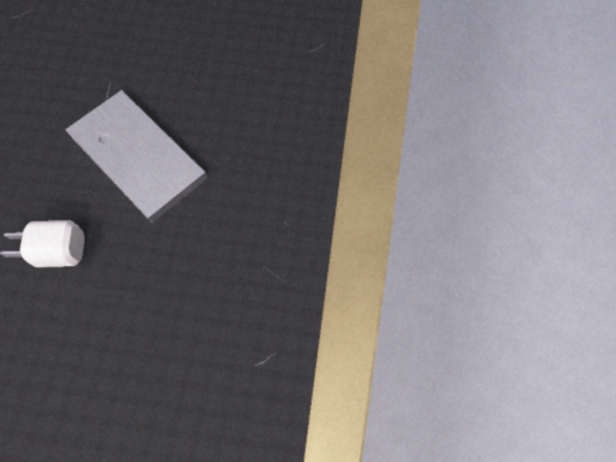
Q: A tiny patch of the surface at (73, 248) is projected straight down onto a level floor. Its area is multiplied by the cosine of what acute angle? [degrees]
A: 89°.
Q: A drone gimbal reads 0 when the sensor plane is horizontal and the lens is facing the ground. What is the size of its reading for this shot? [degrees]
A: 22°.
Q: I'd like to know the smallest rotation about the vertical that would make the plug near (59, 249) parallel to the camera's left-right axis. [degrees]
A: 2°.
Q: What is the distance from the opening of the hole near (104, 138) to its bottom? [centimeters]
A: 0.3 centimetres.
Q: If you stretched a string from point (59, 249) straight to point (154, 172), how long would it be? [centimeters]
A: 8.1 centimetres.
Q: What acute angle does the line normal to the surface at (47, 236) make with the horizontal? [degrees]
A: 90°.
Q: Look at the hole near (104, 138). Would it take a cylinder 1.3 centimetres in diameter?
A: No.
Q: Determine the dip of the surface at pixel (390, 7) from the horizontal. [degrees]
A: 0°.
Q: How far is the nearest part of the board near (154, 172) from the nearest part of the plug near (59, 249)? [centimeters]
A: 3.7 centimetres.
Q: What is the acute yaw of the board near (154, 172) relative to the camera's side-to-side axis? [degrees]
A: 46°.
